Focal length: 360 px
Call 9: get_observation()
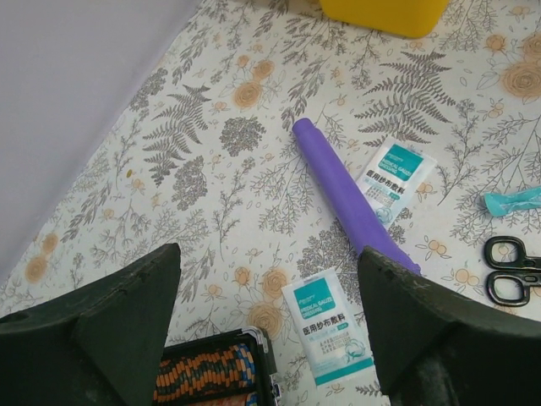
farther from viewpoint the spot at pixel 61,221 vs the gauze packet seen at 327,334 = the spot at pixel 61,221
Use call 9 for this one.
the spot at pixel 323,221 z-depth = 15.5 inches
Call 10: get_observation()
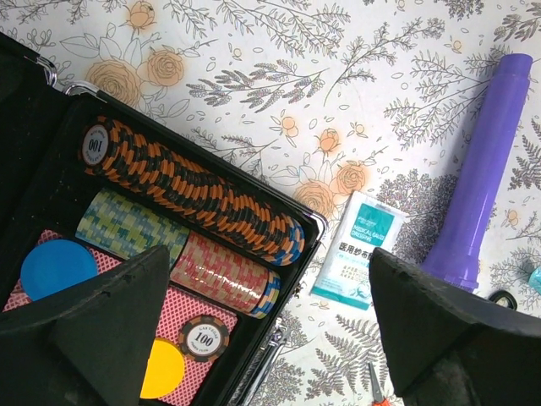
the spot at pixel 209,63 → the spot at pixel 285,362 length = 10.6 inches
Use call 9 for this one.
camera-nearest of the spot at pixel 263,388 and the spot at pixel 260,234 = the spot at pixel 263,388
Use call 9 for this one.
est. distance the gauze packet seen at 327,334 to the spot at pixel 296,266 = 3.0 inches
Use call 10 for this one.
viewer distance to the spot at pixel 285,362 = 13.2 inches
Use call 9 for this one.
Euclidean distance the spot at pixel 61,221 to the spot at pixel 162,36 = 12.6 inches
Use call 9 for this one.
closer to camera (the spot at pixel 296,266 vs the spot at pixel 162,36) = the spot at pixel 296,266
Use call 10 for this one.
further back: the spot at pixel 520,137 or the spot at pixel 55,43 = the spot at pixel 520,137
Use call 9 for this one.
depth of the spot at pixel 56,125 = 19.6 inches
